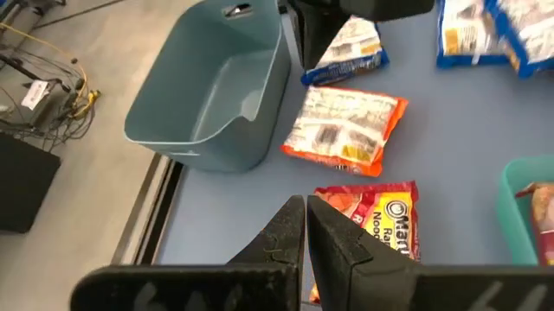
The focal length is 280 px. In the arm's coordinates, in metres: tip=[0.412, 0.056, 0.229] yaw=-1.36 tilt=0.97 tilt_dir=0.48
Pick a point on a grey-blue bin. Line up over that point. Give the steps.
Grey-blue bin: pixel (202, 115)
Where the gripper would land: (371, 288)
Offset right in the picture ≈ -0.242 m
Offset up in the picture ≈ 0.294 m
Picture right, in the arm's axes = (cos(yaw), sin(yaw)) = (cos(-1.36), sin(-1.36)) = (0.209, -0.978)
Picture up, in the arm's axes = (-sin(yaw), cos(yaw)) = (0.978, 0.209)
Move = offset right × picture right + offset up × picture up = -0.242 × (0.209, -0.978) + 0.294 × (0.978, 0.209) = (0.237, 0.298) m
Target = tip + move = (0.412, 0.056) + (0.237, 0.298) = (0.649, 0.354) m
Length of the move = √(0.237² + 0.298²) = 0.381 m
Lined up before the move (within 0.02 m)? 0.381 ≥ 0.02, so no
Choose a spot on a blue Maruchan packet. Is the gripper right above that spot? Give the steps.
Blue Maruchan packet: pixel (470, 47)
Where the gripper would land: (371, 288)
Offset right in the picture ≈ 0.169 m
Offset up in the picture ≈ 0.258 m
Picture right, in the arm's axes = (cos(yaw), sin(yaw)) = (cos(-1.36), sin(-1.36)) = (0.209, -0.978)
Picture up, in the arm's axes = (-sin(yaw), cos(yaw)) = (0.978, 0.209)
Move = offset right × picture right + offset up × picture up = 0.169 × (0.209, -0.978) + 0.258 × (0.978, 0.209) = (0.288, -0.111) m
Target = tip + move = (0.412, 0.056) + (0.288, -0.111) = (0.700, -0.055) m
Length of the move = √(0.288² + (-0.111)²) = 0.309 m
Lined up (within 0.02 m)? 0.309 ≥ 0.02, so no
